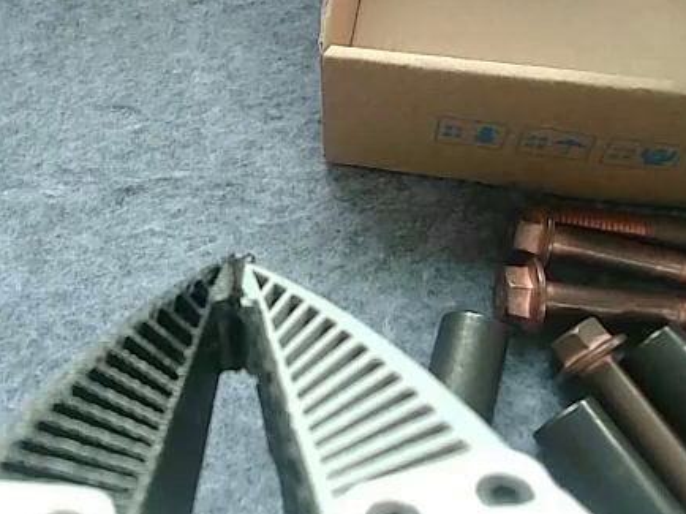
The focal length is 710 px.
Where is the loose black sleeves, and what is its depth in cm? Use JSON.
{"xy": [471, 359], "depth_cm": 17.6}
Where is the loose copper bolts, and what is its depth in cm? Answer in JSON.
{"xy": [655, 250], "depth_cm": 19.7}
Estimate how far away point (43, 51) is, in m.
0.264
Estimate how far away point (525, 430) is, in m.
0.181
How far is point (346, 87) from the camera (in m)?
0.192
